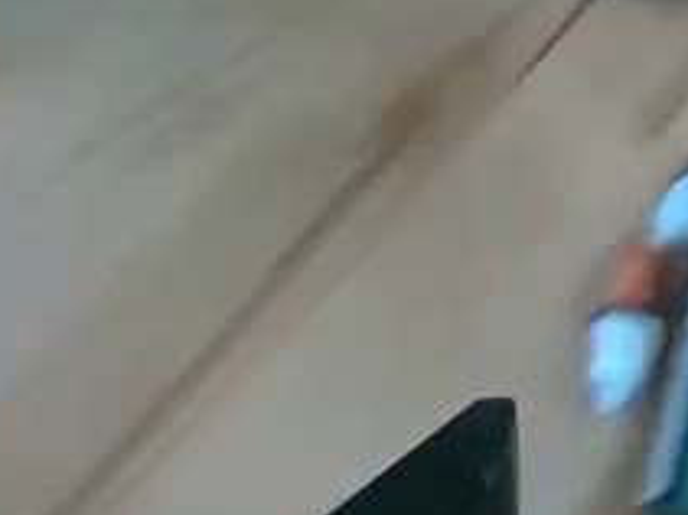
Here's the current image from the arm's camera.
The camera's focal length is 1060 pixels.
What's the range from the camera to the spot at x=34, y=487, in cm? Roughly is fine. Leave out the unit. 26
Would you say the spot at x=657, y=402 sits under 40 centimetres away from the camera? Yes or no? yes
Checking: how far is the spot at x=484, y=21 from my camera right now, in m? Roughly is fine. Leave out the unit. 0.31
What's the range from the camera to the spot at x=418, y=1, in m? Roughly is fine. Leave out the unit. 0.31
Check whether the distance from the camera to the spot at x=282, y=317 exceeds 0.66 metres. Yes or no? no
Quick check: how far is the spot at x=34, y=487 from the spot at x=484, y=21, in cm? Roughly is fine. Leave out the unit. 17
